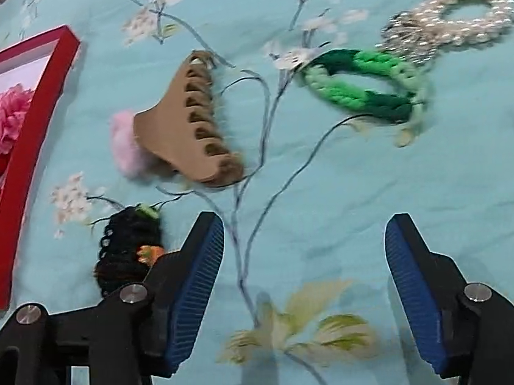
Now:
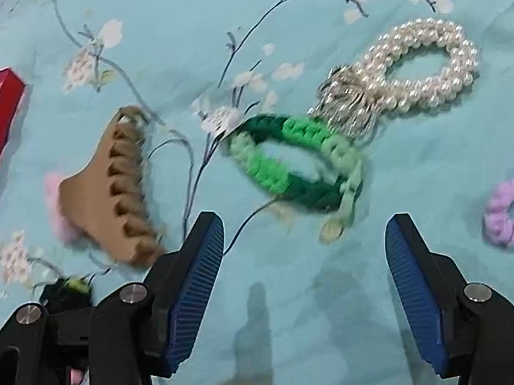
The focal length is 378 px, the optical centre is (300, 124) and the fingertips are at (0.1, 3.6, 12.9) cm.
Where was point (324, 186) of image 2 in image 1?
[398, 99]
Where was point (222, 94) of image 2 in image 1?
[293, 37]
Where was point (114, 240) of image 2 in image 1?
[194, 161]
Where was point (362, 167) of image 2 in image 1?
[427, 86]
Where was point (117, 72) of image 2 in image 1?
[182, 26]
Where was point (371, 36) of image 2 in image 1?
out of view
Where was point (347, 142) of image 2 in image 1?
[413, 67]
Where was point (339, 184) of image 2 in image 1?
[410, 98]
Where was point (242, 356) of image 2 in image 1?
[327, 253]
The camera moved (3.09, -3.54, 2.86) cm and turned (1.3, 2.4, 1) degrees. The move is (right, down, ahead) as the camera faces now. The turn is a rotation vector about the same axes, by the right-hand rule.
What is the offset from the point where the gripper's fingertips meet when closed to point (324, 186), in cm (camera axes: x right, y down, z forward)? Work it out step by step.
In image 1: (398, 99)
Lens distortion: small
Corrected for the turn = (398, 99) rotated by (-1.3, -2.4, -1) degrees = (381, 106)
Shift in y = 106 - 186 = -80 px
Pixels from centre = 106 - 124 = -18 px
Depth = (focal length * move down - pixels from centre * move ahead) / shift = (378 * (-3.54) - (-18) * 2.86) / (-80) = (-1338.12 - (-51.48)) / (-80) = -1286.64 / (-80) = 16.1 cm
Right of the camera = (x - centre x) * depth / focal length = (324 - 300) * 16.1 / 378 = 1.0 cm
Down from the camera = (y - centre y) * depth / focal length = (186 - 124) * 16.1 / 378 = 2.6 cm
From the fingertips = (right, down, depth) - fingertips = (1.0, 2.6, 16.1) - (0.1, 3.6, 12.9) = (0.9, -1.0, 3.2) cm
Between the fingers? no
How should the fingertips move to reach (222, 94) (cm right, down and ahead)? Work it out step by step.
In image 1: (293, 37)
Lens distortion: small
Corrected for the turn = (293, 37) rotated by (-1.3, -2.4, -1) degrees = (276, 46)
Shift in x = 276 - 222 = 54 px
Pixels from centre = 276 - 300 = -24 px
Depth = (focal length * move right - pixels from centre * move ahead) / shift = (378 * 3.09 - (-24) * 2.86) / 54 = (1168.02 - (-68.64)) / 54 = 1236.66 / 54 = 22.9 cm
Right of the camera = (x - centre x) * depth / focal length = (222 - 300) * 22.9 / 378 = -4.7 cm
Down from the camera = (y - centre y) * depth / focal length = (94 - 124) * 22.9 / 378 = -1.8 cm
From the fingertips = (right, down, depth) - fingertips = (-4.7, -1.8, 22.9) - (0.1, 3.6, 12.9) = (-4.8, -5.4, 10.0) cm
Between the fingers? no
